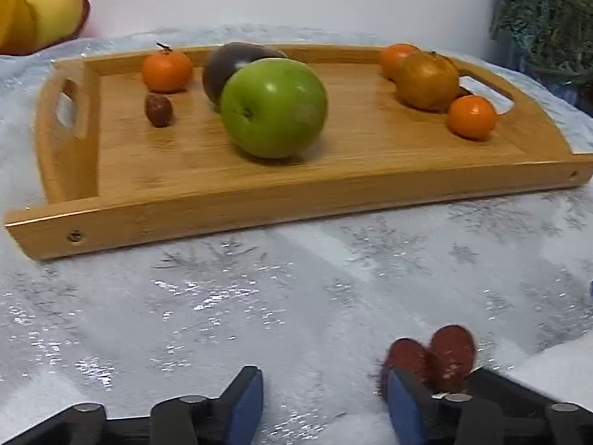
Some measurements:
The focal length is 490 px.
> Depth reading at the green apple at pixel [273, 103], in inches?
9.6
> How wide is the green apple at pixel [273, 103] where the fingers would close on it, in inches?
2.3
